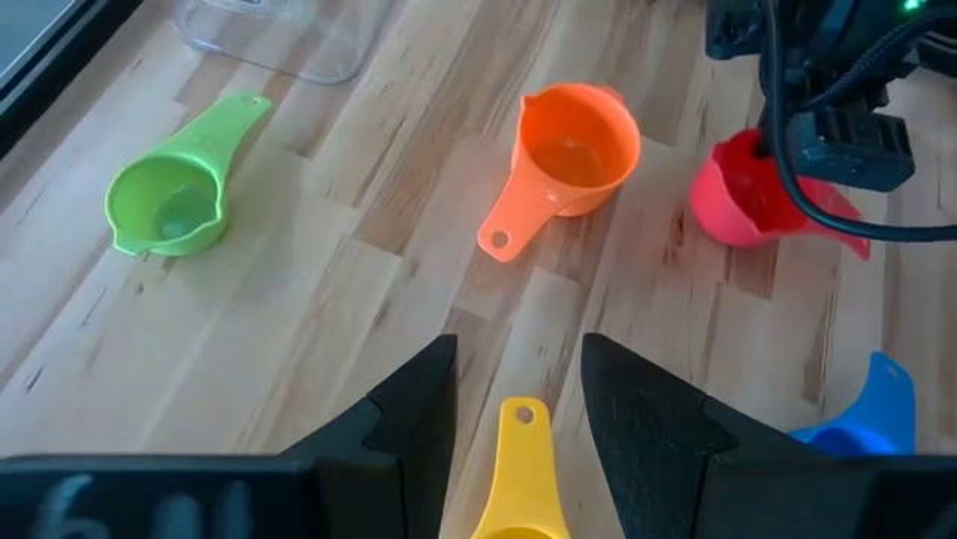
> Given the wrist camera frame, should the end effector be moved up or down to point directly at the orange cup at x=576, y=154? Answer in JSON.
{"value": "up"}
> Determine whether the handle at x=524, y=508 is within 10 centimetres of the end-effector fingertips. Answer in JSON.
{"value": false}
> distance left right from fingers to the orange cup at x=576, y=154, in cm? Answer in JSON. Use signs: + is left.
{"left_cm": -6.3}
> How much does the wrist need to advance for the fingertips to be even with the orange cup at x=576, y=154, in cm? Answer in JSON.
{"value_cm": 29.3}
